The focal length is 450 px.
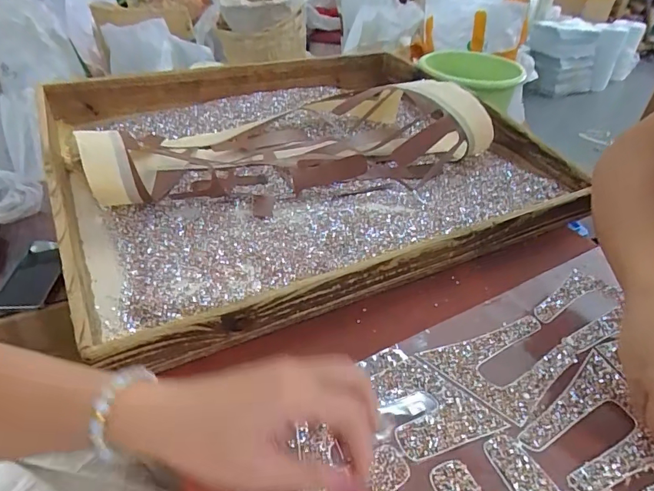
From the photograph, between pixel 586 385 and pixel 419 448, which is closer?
pixel 419 448

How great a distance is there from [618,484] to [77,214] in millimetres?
657

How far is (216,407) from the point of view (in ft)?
0.860

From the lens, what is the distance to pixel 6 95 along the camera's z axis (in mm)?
1513

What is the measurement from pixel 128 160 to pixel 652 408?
0.596m

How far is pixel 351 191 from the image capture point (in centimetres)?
68.3

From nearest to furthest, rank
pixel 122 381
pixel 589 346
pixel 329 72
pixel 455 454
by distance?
pixel 122 381, pixel 455 454, pixel 589 346, pixel 329 72

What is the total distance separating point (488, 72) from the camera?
4.200 feet

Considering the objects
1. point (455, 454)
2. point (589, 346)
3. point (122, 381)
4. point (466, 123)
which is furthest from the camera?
point (466, 123)

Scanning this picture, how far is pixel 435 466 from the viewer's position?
1.213 ft

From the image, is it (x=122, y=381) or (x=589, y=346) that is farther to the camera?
(x=589, y=346)

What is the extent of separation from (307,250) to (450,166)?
0.330 meters

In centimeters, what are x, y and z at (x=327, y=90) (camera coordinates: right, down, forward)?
(0.0, -34.9, 100.4)

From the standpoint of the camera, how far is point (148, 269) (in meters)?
0.521

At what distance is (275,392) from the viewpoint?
26.9 cm

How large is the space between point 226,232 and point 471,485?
394mm

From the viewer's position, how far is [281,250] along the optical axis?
0.559 meters

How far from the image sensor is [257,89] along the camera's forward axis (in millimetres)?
917

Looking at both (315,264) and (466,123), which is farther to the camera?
(466,123)

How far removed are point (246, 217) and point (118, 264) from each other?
0.172 meters

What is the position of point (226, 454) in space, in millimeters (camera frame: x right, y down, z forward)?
(-56, 117, 249)

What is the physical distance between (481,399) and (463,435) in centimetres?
4.5

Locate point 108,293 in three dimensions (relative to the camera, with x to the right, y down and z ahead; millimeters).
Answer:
(-239, 52, 488)
